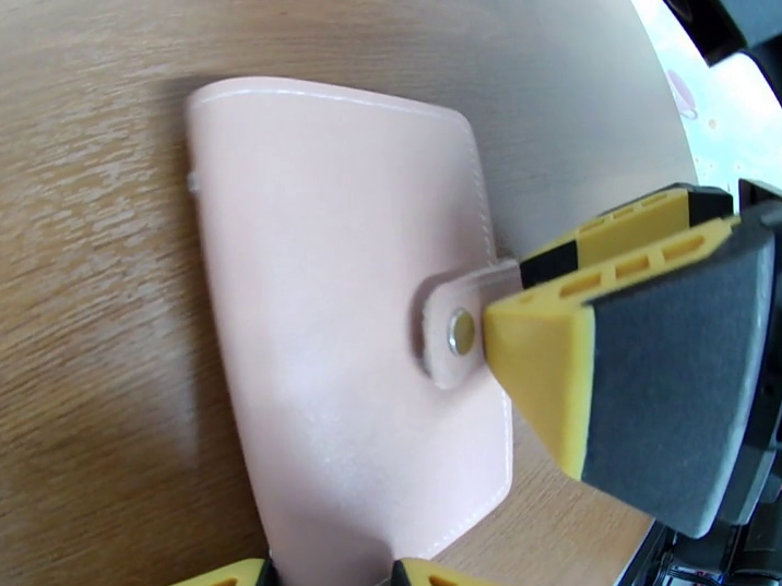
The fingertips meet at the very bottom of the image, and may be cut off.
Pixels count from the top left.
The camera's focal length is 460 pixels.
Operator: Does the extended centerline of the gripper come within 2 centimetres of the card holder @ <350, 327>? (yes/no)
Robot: no
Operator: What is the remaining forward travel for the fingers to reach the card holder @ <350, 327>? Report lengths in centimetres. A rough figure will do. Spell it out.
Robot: two centimetres
